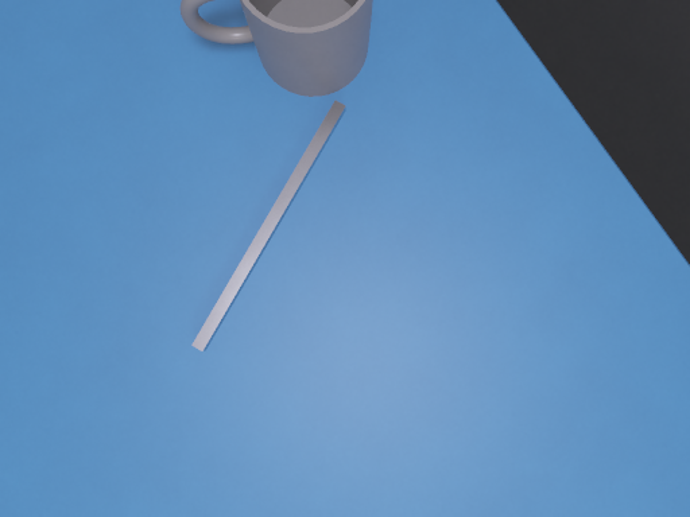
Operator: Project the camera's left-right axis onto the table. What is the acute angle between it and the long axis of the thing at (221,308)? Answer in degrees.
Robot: 60
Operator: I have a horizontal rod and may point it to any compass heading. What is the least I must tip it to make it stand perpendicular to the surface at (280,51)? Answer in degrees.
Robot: 0
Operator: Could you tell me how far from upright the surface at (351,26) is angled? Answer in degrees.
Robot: 0
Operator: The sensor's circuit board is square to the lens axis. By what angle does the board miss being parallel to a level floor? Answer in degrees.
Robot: 4
